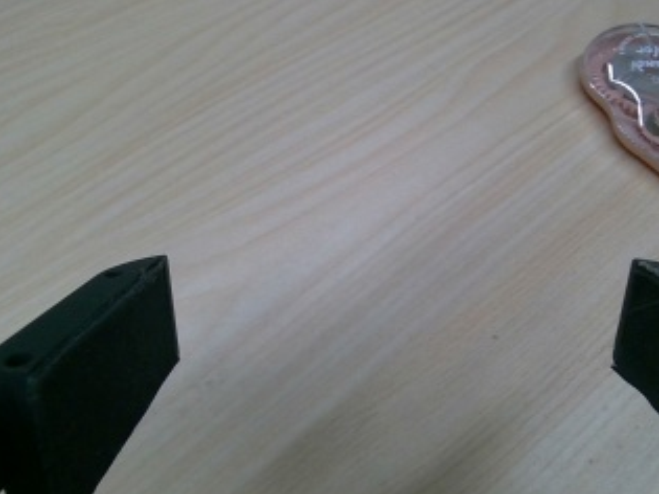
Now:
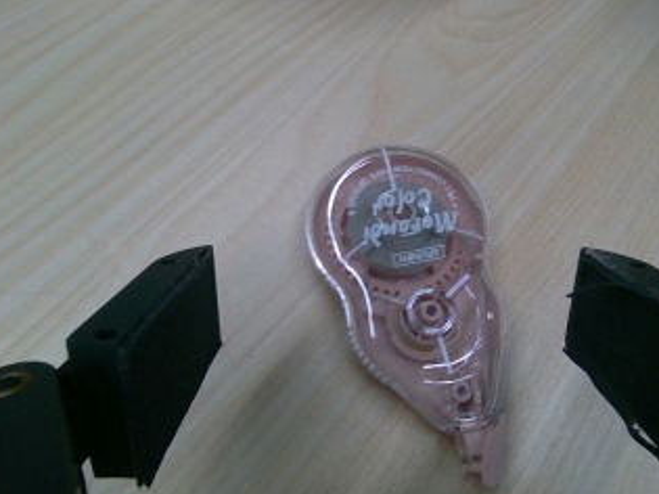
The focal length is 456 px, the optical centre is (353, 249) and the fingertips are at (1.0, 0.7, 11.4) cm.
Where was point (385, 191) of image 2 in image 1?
[645, 45]
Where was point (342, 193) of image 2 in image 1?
[611, 45]
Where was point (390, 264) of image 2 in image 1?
[649, 84]
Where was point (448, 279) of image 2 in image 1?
out of view
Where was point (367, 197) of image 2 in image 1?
[632, 46]
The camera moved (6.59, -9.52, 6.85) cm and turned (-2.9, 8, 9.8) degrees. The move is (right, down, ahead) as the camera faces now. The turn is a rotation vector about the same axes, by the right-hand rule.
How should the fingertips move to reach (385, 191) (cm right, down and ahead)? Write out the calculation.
Same point in image 1: (645, 45)
Lens distortion: small
Corrected for the turn = (645, 45) rotated by (2.9, -8, -9.8) degrees = (531, -8)
Disparity in y = -8 - 191 = -199 px
Pixels from centre = -8 - 249 = -257 px
Depth = (focal length * move down - pixels from centre * move ahead) / disparity = (456 * (-9.52) - (-257) * 6.85) / (-199) = (-4341.12 - (-1760.45)) / (-199) = -2580.67 / (-199) = 13.0 cm
Right of the camera = (x - centre x) * depth / focal length = (385 - 353) * 13.0 / 456 = 0.9 cm
Down from the camera = (y - centre y) * depth / focal length = (191 - 249) * 13.0 / 456 = -1.7 cm
From the fingertips = (right, down, depth) - fingertips = (0.9, -1.7, 13.0) - (1.0, 0.7, 11.4) = (-0.1, -2.4, 1.6) cm
Would closing now pinch that exact spot? no
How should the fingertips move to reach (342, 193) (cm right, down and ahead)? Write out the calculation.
Same point in image 1: (611, 45)
Lens distortion: small
Corrected for the turn = (611, 45) rotated by (2.9, -8, -9.8) degrees = (500, -4)
Disparity in y = -4 - 193 = -197 px
Pixels from centre = -4 - 249 = -253 px
Depth = (focal length * move down - pixels from centre * move ahead) / disparity = (456 * (-9.52) - (-253) * 6.85) / (-197) = (-4341.12 - (-1733.05)) / (-197) = -2608.07 / (-197) = 13.2 cm
Right of the camera = (x - centre x) * depth / focal length = (342 - 353) * 13.2 / 456 = -0.3 cm
Down from the camera = (y - centre y) * depth / focal length = (193 - 249) * 13.2 / 456 = -1.6 cm
From the fingertips = (right, down, depth) - fingertips = (-0.3, -1.6, 13.2) - (1.0, 0.7, 11.4) = (-1.3, -2.3, 1.8) cm
Would closing now pinch that exact spot? no
